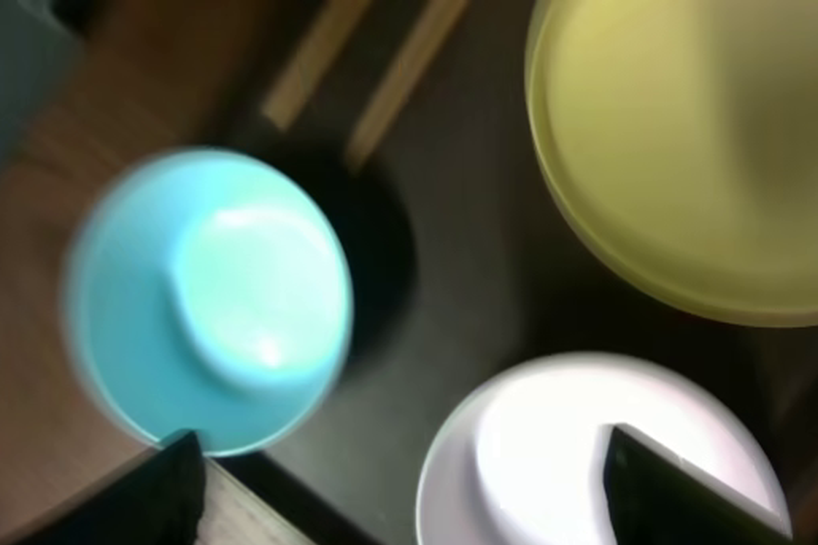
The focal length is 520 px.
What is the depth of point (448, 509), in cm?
21.9
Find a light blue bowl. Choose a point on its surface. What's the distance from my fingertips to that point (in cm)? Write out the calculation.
Where the fingertips would meet: at (392, 473), depth ≈ 9.5 cm
Light blue bowl: at (210, 293), depth ≈ 25.0 cm
Forward = object depth − fingertip depth = 25.0 − 9.5 = 15.5 cm
Right of the fingertips ≈ -8.9 cm
Down from the fingertips ≈ -3.0 cm
Straight-line distance = √(forward² + right² + down²) = √(15.5² + (-8.9)² + (-3.0)²) = 18.1 cm
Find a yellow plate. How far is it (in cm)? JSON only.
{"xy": [718, 105], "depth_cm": 21.6}
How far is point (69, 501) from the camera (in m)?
0.267
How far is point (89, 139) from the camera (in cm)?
27.0
